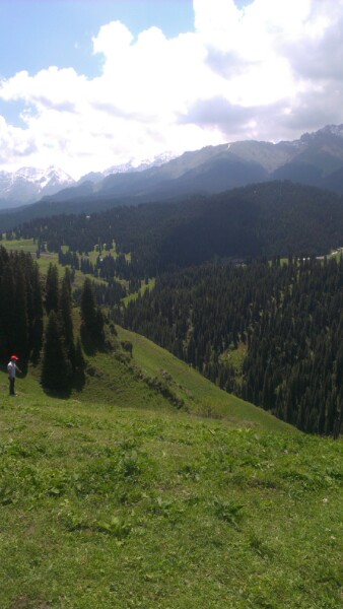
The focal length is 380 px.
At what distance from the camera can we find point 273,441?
2330 centimetres

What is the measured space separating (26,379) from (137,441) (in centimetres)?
3757

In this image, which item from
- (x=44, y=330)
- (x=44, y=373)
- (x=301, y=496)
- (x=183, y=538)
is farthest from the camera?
(x=44, y=330)

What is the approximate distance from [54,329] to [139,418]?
32085 millimetres

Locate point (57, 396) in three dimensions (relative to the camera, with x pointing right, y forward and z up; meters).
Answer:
(-15.74, 53.03, -12.66)

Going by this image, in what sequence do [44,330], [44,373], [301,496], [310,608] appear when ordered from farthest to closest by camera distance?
[44,330] > [44,373] > [301,496] > [310,608]

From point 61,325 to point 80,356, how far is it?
5.83m

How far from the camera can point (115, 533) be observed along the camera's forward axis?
13867 millimetres

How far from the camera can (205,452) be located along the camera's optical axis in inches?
825

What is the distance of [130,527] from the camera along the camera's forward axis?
1425 cm

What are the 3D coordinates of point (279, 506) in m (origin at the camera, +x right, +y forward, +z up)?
(4.64, 16.50, -8.69)

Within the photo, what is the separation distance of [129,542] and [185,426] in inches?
530

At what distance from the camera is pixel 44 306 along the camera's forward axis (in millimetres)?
73750

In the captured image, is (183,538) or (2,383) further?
(2,383)

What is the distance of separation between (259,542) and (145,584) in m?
4.47

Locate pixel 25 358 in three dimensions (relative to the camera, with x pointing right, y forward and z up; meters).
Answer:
(-22.79, 60.19, -8.50)

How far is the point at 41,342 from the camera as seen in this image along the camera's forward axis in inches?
2522

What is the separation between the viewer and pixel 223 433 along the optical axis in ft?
81.1

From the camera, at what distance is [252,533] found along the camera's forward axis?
1429 centimetres

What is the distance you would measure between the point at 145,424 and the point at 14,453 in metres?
9.35

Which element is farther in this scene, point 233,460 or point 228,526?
point 233,460

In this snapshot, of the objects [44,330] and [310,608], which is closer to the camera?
[310,608]

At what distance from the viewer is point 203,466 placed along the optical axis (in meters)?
19.2
